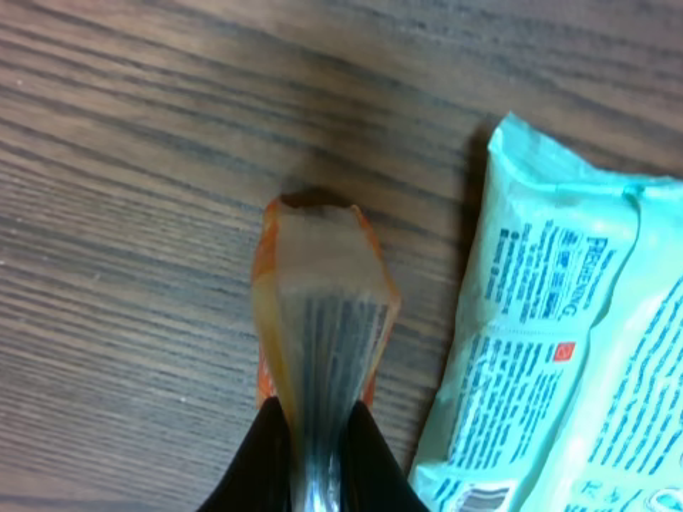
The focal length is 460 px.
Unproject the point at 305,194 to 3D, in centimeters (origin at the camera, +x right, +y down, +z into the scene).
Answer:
(-1.0, -1.6, 12.1)

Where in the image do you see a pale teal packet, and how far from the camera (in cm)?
(598, 354), 11.1 cm

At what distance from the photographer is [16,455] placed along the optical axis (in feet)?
0.487

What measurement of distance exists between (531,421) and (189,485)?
0.110m

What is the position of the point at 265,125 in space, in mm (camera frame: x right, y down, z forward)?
(-19, -33, 115)

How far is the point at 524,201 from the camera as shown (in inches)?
3.91

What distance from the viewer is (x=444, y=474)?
0.414 ft

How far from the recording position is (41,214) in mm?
122

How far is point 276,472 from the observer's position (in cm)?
6.5

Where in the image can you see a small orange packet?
(320, 307)

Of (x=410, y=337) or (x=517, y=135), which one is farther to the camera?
(x=410, y=337)

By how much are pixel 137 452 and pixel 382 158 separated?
12.1 cm

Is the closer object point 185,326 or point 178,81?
point 178,81

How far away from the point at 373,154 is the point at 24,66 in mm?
90

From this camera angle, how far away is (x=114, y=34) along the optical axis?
0.108m

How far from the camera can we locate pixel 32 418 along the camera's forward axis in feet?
0.471

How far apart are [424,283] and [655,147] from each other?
0.066 m

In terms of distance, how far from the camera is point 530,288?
10.4cm
